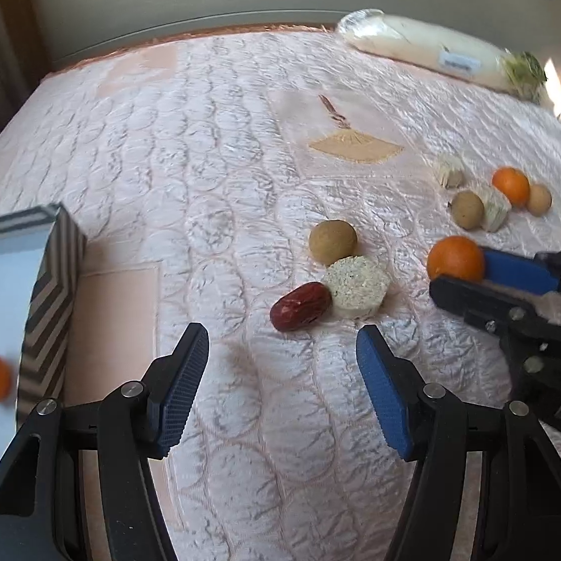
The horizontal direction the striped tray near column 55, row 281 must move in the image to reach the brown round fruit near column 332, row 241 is right.
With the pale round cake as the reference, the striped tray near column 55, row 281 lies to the left in the picture.
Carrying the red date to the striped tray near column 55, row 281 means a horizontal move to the left in the frame.
